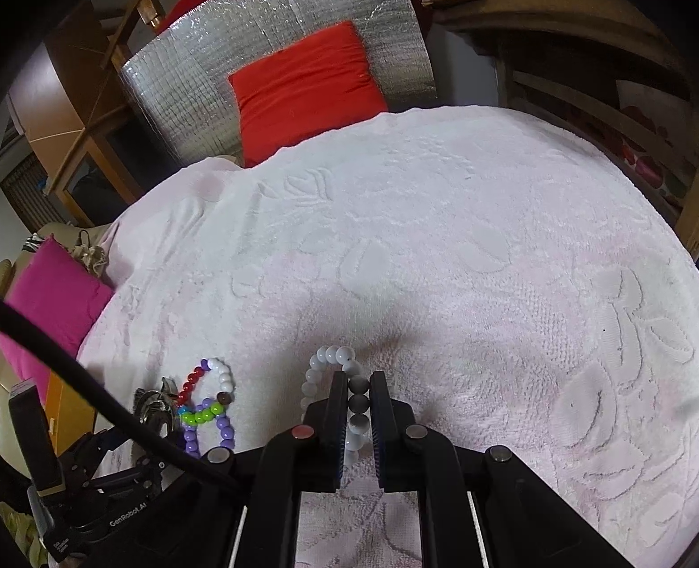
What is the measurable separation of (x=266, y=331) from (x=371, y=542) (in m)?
0.167

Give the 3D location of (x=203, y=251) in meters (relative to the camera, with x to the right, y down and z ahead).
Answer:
(-0.207, -0.049, 0.350)

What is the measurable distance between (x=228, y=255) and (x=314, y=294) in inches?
6.02

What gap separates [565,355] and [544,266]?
0.236ft

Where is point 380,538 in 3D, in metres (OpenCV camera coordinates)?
(0.015, 0.131, 0.095)

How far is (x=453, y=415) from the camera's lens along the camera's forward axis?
13.1cm

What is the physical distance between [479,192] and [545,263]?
10.3cm

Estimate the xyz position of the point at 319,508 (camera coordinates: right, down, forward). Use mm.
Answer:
(-18, 124, 114)

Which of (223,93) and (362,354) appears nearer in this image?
(362,354)

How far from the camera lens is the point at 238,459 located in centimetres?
6.6

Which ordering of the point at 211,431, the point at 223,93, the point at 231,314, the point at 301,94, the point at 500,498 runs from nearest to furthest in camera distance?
the point at 500,498
the point at 211,431
the point at 231,314
the point at 301,94
the point at 223,93

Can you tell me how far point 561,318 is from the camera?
140 mm

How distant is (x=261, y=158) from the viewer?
2.090 feet

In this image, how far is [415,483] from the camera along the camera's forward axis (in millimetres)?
62

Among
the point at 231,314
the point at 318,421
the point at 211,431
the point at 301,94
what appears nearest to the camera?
the point at 318,421

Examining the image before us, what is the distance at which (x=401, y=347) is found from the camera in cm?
16.8

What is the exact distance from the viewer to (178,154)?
2.742 ft

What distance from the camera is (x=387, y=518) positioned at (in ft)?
0.336

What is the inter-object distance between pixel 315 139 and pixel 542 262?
18.95 inches

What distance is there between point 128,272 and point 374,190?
0.652 m

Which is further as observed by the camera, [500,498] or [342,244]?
[342,244]

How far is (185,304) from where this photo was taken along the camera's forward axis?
0.274m
